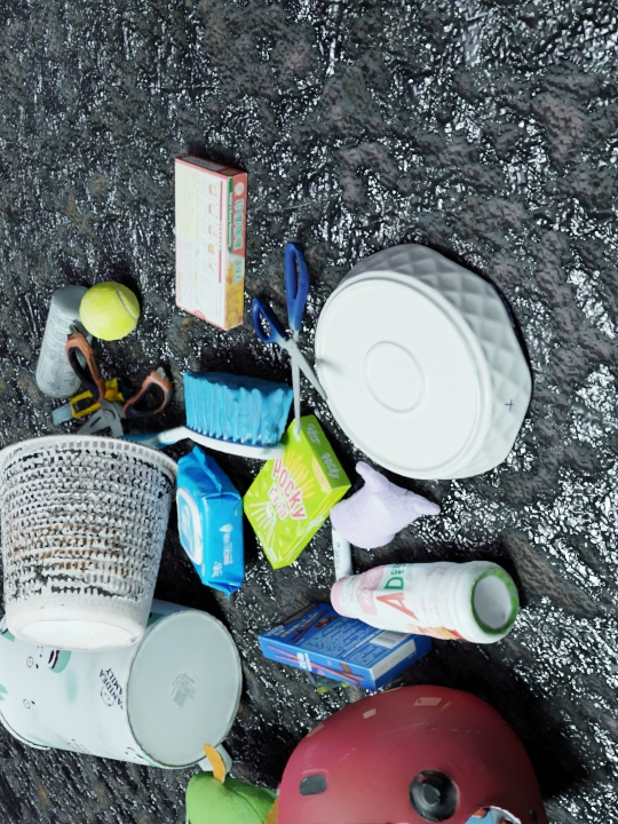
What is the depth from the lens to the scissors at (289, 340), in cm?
94.7
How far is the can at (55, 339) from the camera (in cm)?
126.8
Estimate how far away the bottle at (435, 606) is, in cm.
95.0
